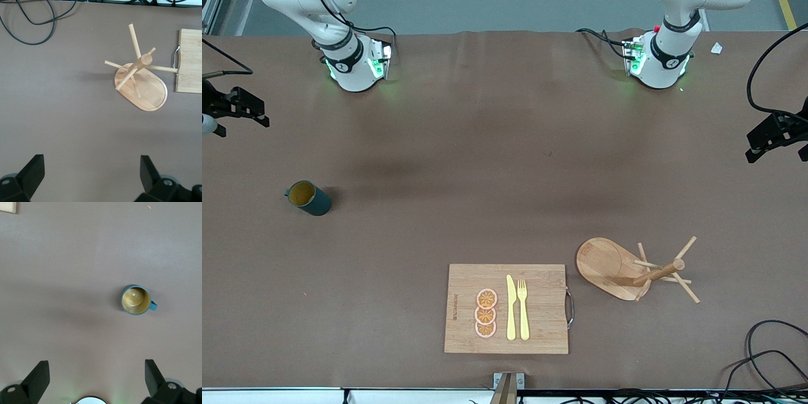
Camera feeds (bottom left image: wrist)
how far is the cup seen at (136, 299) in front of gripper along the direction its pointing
0.377 m from the fingertips.
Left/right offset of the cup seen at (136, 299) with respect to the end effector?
Should be 0.107 m to the right.
